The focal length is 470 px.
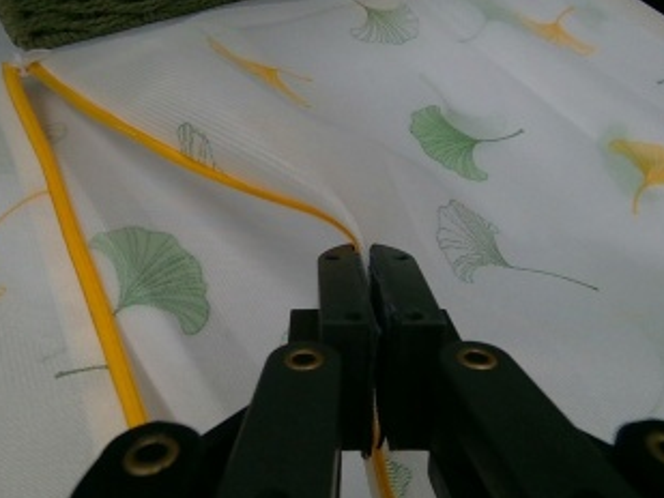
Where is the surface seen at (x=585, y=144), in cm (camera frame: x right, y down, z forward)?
(13.9, -5.7, 25.8)

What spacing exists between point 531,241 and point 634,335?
0.056 meters

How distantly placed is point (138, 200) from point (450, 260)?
0.431ft

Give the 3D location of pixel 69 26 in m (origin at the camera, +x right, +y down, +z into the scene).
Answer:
(-0.131, -0.112, 0.230)

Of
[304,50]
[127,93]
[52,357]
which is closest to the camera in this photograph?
[52,357]

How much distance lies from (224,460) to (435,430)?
33 mm

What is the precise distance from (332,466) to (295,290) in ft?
0.417

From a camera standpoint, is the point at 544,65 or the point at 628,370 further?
the point at 544,65

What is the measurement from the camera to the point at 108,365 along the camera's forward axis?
15.1cm

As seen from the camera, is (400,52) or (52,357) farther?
(400,52)

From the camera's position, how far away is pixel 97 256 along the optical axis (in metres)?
0.171

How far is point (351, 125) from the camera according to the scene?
0.771ft

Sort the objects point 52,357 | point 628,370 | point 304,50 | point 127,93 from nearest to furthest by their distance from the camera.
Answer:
1. point 52,357
2. point 628,370
3. point 127,93
4. point 304,50

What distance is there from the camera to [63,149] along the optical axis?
0.196m

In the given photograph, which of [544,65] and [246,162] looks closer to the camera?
[246,162]

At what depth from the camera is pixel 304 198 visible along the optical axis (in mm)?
201

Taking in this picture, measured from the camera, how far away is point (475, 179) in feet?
0.750

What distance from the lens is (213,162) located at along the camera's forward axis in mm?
205

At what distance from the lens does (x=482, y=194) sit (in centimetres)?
22.4

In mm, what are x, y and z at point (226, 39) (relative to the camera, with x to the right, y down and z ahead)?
(-58, -116, 258)

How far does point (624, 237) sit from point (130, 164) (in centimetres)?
22.9

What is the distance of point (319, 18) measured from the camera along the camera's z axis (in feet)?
0.929

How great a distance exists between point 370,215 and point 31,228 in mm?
135
